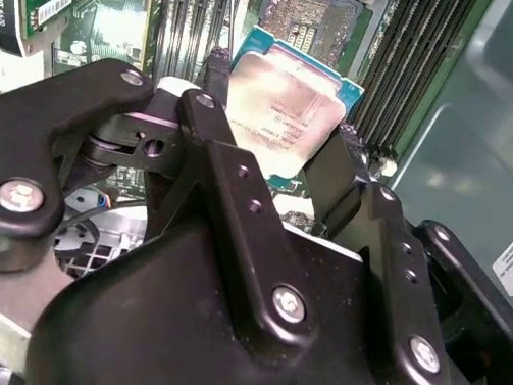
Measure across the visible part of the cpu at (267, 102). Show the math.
True span ≈ 4.2 cm
Endpoints: (228, 78), (325, 138)
Span in the image = sqrt((325 - 228)^2 + (138 - 78)^2) = 114 px
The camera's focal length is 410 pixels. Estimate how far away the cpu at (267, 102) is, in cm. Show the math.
Distance = focal length * true span / span in the image = 410 * 4.2 / 114 = 15.1 cm
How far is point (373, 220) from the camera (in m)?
0.106
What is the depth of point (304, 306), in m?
0.064
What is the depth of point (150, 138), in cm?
10.2
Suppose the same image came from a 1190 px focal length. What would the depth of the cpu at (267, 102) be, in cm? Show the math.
Distance = focal length * true span / span in the image = 1190 * 4.2 / 114 = 43.8 cm
